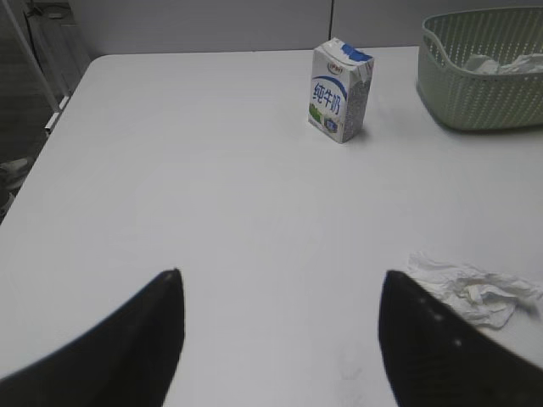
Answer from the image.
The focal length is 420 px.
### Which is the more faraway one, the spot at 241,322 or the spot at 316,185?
spot at 316,185

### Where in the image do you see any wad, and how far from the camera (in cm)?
471,285, 36.6 centimeters

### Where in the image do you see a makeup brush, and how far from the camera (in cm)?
Makeup brush not found.

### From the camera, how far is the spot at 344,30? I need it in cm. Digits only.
65.7

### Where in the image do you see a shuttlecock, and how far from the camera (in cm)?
Not in this picture.

